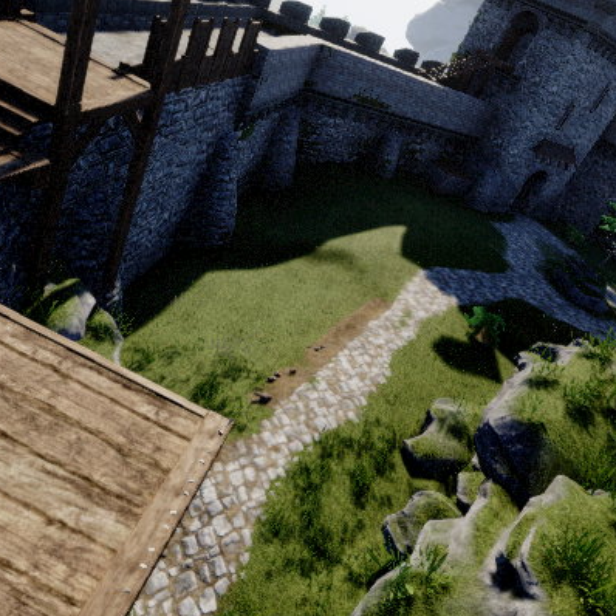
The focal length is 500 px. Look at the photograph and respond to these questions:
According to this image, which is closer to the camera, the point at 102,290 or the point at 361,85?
the point at 102,290

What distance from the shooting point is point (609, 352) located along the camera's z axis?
1382 cm

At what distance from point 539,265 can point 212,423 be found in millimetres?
30049

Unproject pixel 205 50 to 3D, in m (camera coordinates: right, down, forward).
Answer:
(-3.14, -7.92, 14.51)

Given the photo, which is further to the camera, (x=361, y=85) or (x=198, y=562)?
(x=361, y=85)

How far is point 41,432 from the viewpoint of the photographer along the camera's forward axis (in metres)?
5.20

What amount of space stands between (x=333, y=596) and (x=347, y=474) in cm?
306

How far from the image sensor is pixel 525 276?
28.1 m

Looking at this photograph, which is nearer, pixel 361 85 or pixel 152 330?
pixel 152 330

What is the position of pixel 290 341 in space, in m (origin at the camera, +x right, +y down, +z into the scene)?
(-0.54, 1.05, 17.83)

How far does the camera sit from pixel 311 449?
44.3ft

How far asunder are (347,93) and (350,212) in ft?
24.0

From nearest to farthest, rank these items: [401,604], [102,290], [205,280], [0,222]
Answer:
[401,604] → [0,222] → [102,290] → [205,280]

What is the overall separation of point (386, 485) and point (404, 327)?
7276mm

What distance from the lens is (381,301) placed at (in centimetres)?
2110

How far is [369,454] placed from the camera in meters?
14.1

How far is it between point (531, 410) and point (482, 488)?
6.46 ft

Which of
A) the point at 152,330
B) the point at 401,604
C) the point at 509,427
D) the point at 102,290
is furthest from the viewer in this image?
the point at 152,330

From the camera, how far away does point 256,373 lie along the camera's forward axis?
15.9m

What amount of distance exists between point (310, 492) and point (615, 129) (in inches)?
1706

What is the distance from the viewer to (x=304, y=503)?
40.3ft

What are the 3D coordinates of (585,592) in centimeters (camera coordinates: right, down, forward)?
(393, 392, 728)

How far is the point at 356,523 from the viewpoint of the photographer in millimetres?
12394
